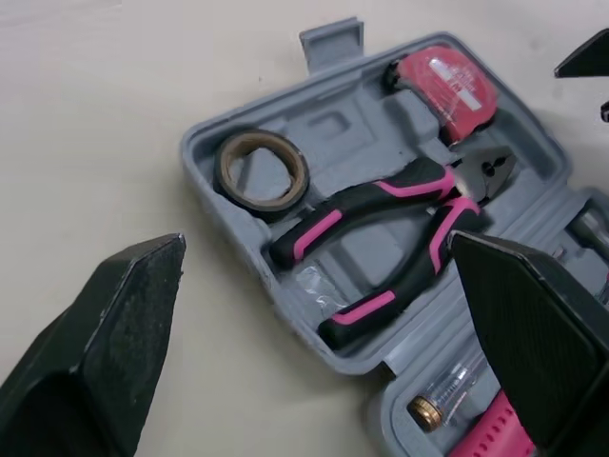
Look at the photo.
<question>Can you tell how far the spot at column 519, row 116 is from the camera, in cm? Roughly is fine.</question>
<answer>22</answer>
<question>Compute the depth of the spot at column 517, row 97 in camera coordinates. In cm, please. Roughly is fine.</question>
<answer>22</answer>
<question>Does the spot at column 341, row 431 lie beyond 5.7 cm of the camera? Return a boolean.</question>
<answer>True</answer>
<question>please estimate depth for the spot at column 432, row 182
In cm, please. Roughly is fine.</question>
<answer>18</answer>
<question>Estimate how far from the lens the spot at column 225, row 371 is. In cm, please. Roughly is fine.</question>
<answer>13</answer>
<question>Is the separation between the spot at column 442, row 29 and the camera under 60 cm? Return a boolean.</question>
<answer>True</answer>
